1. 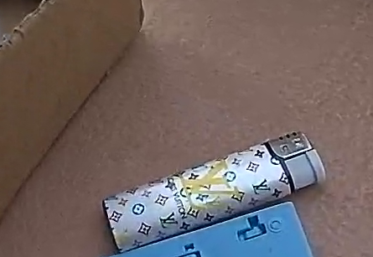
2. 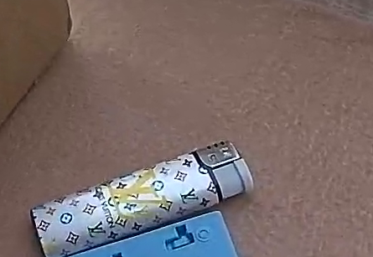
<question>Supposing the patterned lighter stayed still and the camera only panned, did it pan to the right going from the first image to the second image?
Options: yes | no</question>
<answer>yes</answer>
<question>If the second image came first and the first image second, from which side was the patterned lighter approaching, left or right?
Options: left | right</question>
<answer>left</answer>
